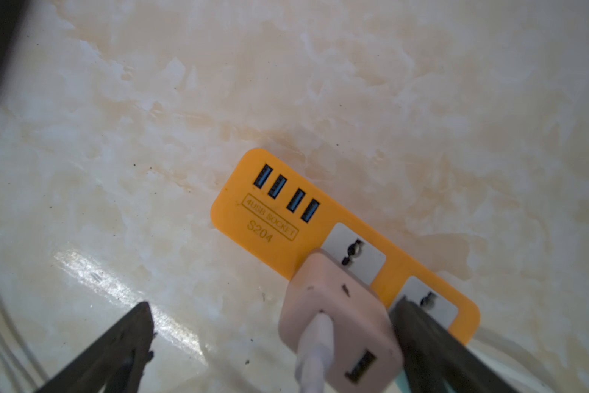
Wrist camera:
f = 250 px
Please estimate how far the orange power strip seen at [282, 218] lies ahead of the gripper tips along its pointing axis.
0.047 m
